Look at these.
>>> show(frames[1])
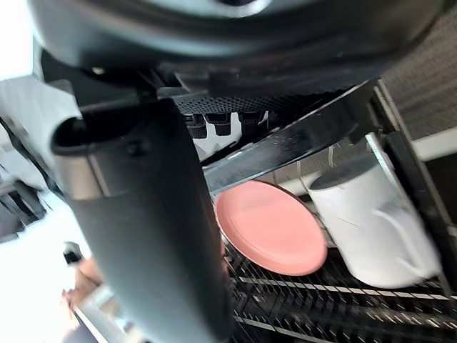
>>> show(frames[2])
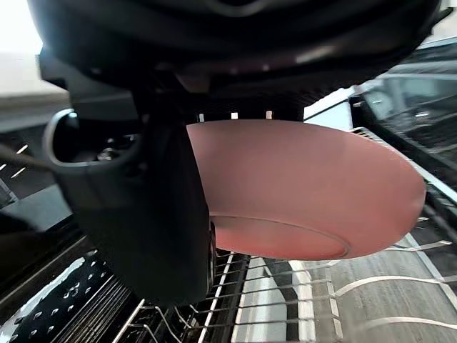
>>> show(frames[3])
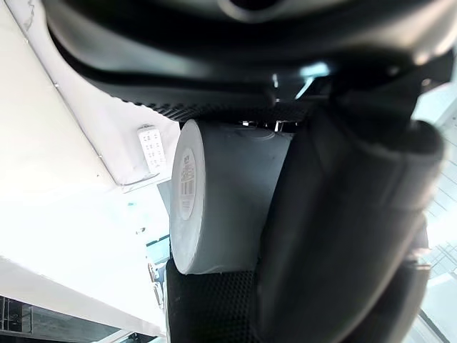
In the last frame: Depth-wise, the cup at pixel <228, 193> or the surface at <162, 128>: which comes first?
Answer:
Looks like the cup at pixel <228, 193>.
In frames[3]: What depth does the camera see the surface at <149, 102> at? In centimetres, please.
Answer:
Its depth is about 6 centimetres.
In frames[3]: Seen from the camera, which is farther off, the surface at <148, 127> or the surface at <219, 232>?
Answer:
The surface at <148, 127> is further away.
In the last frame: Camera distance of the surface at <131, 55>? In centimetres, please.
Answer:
I'd say 5 centimetres.
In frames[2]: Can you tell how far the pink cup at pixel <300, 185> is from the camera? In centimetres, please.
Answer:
Close to 9 centimetres.
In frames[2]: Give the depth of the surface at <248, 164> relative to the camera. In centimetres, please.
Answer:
It's 9 centimetres away.
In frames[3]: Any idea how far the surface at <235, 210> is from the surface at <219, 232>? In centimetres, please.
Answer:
I get 1 centimetre.
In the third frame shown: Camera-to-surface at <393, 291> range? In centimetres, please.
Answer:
Its depth is about 6 centimetres.
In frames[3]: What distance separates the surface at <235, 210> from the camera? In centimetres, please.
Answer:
Estimated at 7 centimetres.
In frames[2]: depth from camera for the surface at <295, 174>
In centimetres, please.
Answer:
Approximately 9 centimetres.
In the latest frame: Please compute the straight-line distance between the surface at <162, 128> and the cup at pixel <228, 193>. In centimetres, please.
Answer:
80 centimetres
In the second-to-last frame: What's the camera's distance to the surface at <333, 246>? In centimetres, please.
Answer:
About 16 centimetres from the camera.
